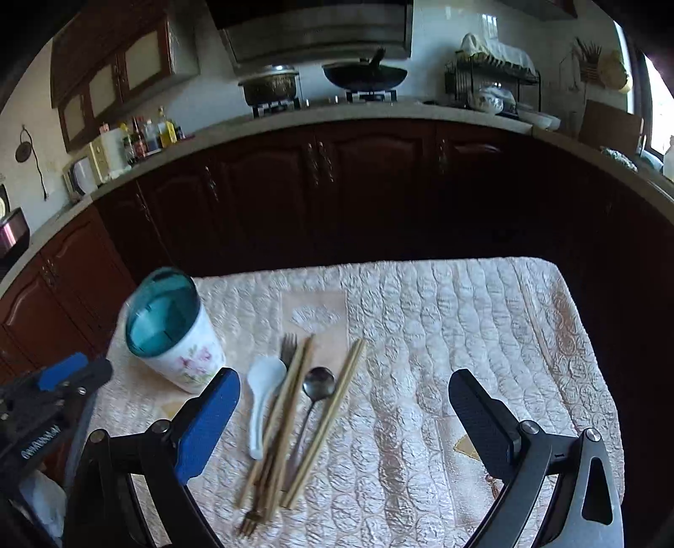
Operator: How far does the white ceramic spoon located at (x=263, y=379) lie from the point of view of this shot?
1) 1248 millimetres 2) 2441 millimetres 3) 638 millimetres 4) 326 millimetres
Robot: 4
Operator: Is the quilted tablecloth located at (x=464, y=321) in front of the white flowered utensil holder located at (x=191, y=354), as seen from the camera?
1) Yes 2) No
Robot: 2
Operator: How far do you reckon the white ceramic spoon located at (x=263, y=379) is from the quilted tablecloth located at (x=464, y=321)?
1) 457 millimetres 2) 712 millimetres 3) 293 millimetres
Robot: 3
Operator: Please give distance of the metal spoon located at (x=320, y=380) from the white flowered utensil holder located at (x=191, y=354).
1) 160 millimetres 2) 254 millimetres
Robot: 1
Operator: Which is more close to camera, the metal spoon located at (x=320, y=380) or the fork located at (x=288, y=343)?
1) the fork 2) the metal spoon
Robot: 2
